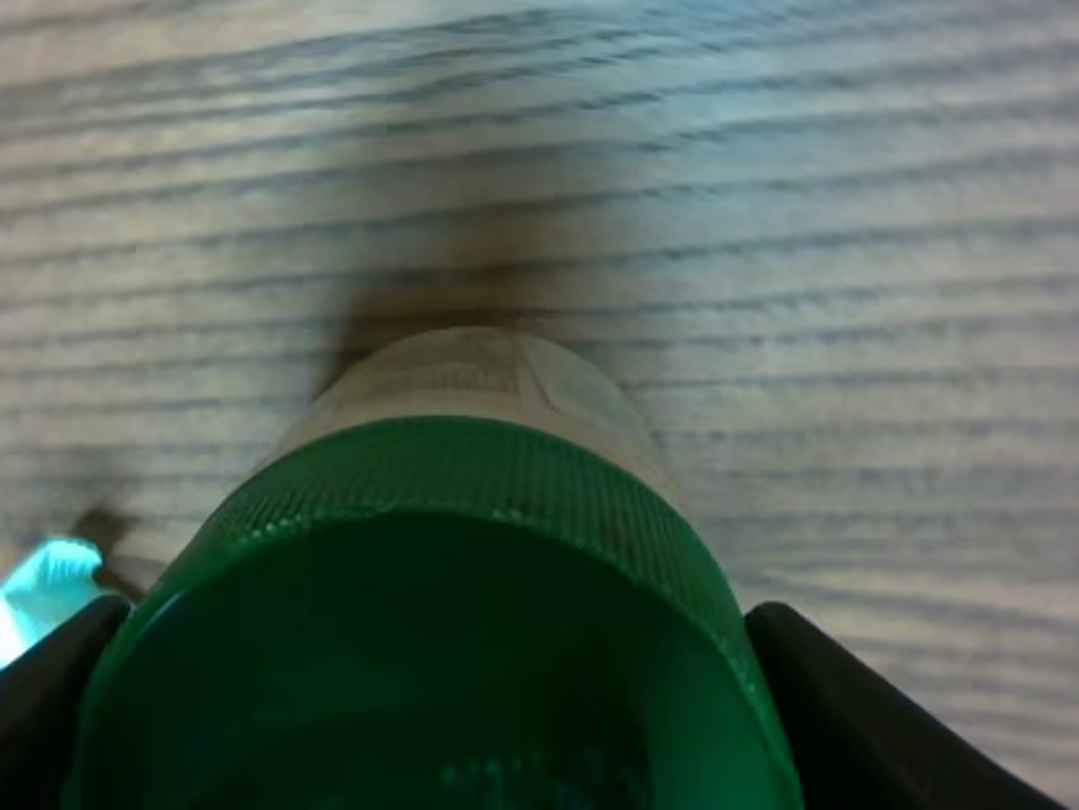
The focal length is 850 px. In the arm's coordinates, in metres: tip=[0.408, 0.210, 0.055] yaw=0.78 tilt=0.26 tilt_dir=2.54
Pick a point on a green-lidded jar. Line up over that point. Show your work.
Green-lidded jar: pixel (432, 631)
Going straight down, the gripper lands at: (461, 647)
Error right in the picture ≈ -0.001 m
Error up in the picture ≈ 0.016 m
Picture right, in the arm's axes = (cos(yaw), sin(yaw)) = (cos(0.78), sin(0.78)) = (0.711, 0.703)
Picture up, in the arm's axes = (-sin(yaw), cos(yaw)) = (-0.703, 0.711)
Move = error right · picture right + error up · picture up = -0.001 · (0.711, 0.703) + 0.016 · (-0.703, 0.711) = (-0.012, 0.011) m
New position = tip + move = (0.408, 0.210) + (-0.012, 0.011) = (0.396, 0.221) m
Distance to move = √((-0.012)² + 0.011²) = 0.016 m
Already lined up (within 0.02 m)? 0.016 < 0.02, so yes
